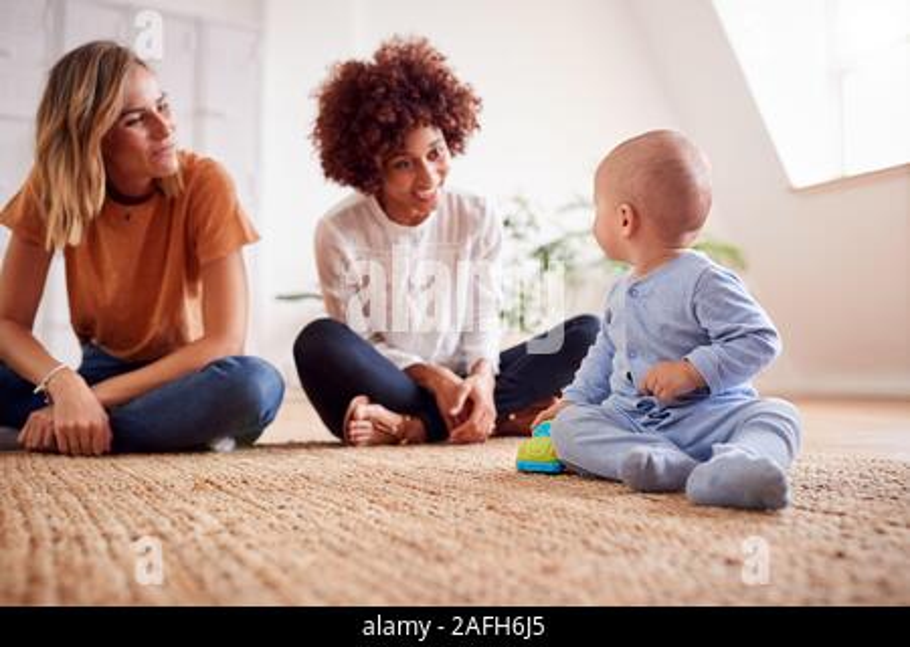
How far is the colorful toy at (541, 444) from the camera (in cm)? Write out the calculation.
Edge pixels: (545, 420), (545, 474)
Physical span ≈ 6.3 cm
Span in pixels = 474 - 420 = 54 px
Focal length ≈ 890 px
Distance from the camera = focal length × physical span / span in pixels = 890 × 6.3 / 54 = 103.8 cm
